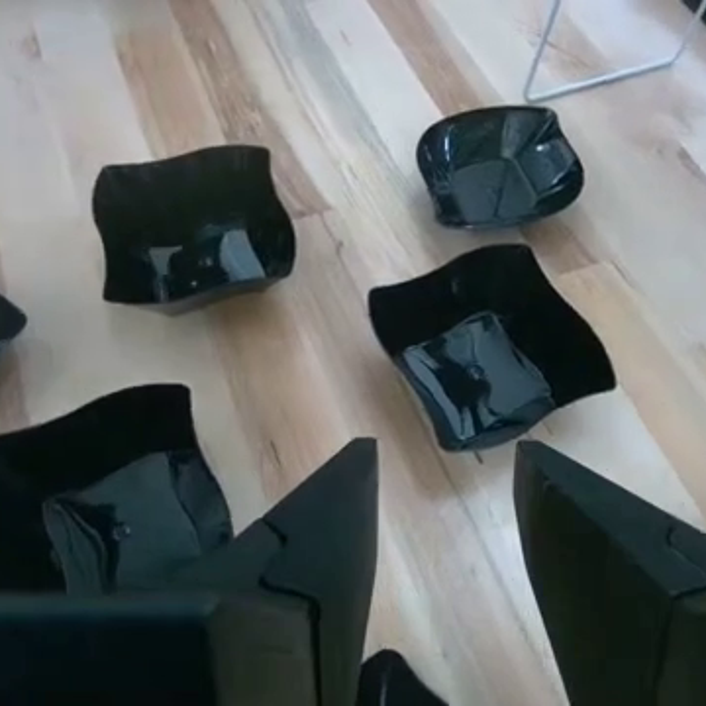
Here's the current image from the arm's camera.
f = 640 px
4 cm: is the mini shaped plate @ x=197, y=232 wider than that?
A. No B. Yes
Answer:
B.
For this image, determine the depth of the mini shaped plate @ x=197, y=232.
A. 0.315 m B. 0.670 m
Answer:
A.
